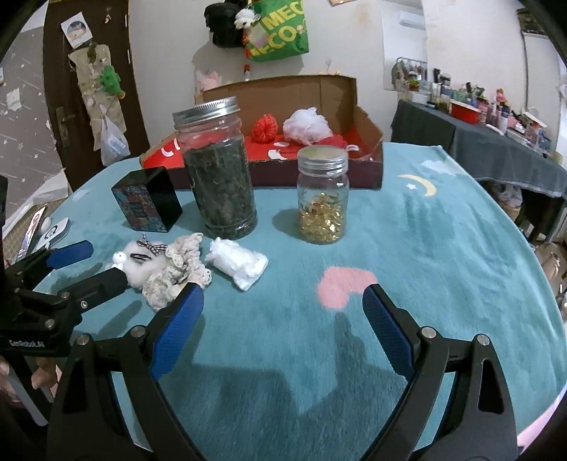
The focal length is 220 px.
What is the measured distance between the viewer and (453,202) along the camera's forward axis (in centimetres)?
22.5

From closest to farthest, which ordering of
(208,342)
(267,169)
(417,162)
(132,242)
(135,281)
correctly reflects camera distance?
(208,342), (135,281), (132,242), (267,169), (417,162)

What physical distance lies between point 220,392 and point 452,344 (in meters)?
0.122

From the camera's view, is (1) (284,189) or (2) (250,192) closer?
(2) (250,192)

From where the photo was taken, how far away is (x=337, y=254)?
0.182m

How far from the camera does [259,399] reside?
9.5 cm

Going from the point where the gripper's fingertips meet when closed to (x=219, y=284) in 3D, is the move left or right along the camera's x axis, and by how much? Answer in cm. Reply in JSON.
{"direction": "left", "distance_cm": 5.1}

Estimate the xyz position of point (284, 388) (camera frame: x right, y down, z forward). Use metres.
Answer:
(0.002, 0.093, 0.100)

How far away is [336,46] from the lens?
90.9 cm

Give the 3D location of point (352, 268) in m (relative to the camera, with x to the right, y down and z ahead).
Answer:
(0.057, 0.034, 0.168)

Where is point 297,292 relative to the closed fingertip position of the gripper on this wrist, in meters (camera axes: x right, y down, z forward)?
(0.011, 0.012, 0.026)

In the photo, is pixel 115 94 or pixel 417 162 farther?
pixel 115 94

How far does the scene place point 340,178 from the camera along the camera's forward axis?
16.4 centimetres

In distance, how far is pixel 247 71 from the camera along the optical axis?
1.065 meters

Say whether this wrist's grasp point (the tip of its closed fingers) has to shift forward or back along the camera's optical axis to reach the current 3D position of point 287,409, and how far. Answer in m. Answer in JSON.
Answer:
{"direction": "back", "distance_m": 0.039}

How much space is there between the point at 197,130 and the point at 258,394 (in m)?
0.182

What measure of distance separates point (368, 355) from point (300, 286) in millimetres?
72

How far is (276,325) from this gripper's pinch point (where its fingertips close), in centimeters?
3.0

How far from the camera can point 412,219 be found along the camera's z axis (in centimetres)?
20.7

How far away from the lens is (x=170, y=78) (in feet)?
3.740

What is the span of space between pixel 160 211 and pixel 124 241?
0.073 m

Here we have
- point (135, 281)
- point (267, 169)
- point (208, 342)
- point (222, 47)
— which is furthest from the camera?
point (222, 47)

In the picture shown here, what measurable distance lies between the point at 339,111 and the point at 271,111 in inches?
6.08

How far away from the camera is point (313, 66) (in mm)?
1017

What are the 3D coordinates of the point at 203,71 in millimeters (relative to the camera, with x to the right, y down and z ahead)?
(-513, -1017, 1102)

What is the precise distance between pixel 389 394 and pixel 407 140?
3.953ft

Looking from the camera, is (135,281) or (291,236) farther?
(291,236)
